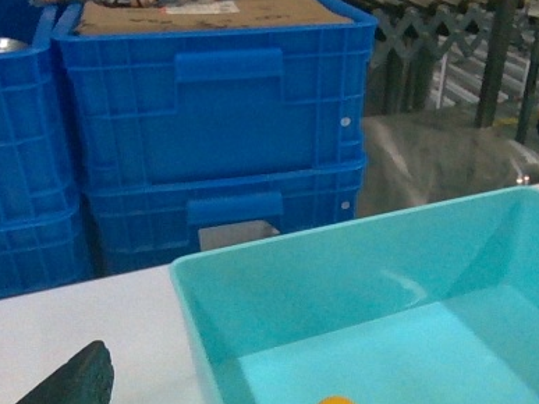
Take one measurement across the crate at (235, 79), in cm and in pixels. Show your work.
Physical size ~ 29.7 cm
Opposite edges: (73, 97), (366, 65)
Size in the image = sqrt((366 - 73)**2 + (97 - 65)**2) = 295 px
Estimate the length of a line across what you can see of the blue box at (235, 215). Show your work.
Physical size ~ 29.1 cm
Opposite edges: (99, 233), (354, 200)
Size in the image = sqrt((354 - 99)**2 + (233 - 200)**2) = 257 px
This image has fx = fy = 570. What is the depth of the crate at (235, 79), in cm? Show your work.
Distance from the camera = focal length * physical size / size in the image = 570 * 29.7 / 295 = 57.4 cm
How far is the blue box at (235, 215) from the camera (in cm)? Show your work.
Distance from the camera = focal length * physical size / size in the image = 570 * 29.1 / 257 = 64.5 cm
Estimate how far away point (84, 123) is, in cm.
55.1
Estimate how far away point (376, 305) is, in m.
0.477
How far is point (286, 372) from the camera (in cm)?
43.1
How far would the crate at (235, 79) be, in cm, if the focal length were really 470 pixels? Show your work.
Distance from the camera = focal length * physical size / size in the image = 470 * 29.7 / 295 = 47.3 cm
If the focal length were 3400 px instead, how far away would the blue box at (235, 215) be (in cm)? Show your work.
Distance from the camera = focal length * physical size / size in the image = 3400 * 29.1 / 257 = 385.0 cm
